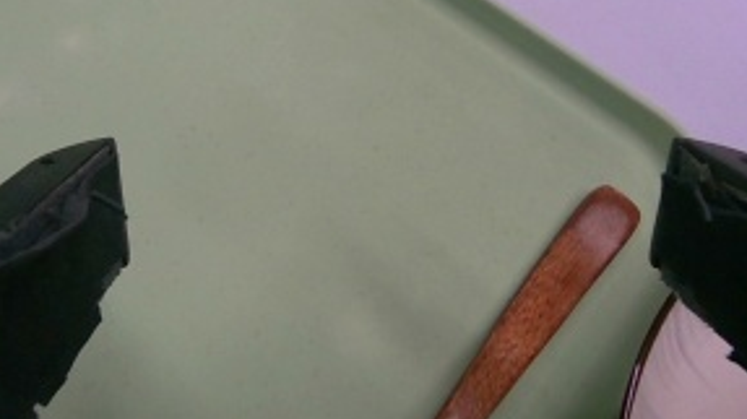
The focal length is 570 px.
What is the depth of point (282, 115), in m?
0.189
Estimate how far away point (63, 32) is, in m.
0.204
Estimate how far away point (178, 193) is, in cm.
17.6
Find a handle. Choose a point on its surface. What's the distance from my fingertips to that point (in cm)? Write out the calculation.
Where the fingertips would meet: pixel (384, 160), depth ≈ 11.2 cm
Handle: pixel (540, 313), depth ≈ 15.6 cm
Forward = object depth - fingertip depth = 15.6 - 11.2 = 4.4 cm
Right of the fingertips ≈ 4.7 cm
Down from the fingertips ≈ 4.5 cm
Straight-line distance = sqrt(forward^2 + right^2 + down^2) = sqrt(4.4^2 + 4.7^2 + 4.5^2) = 7.9 cm
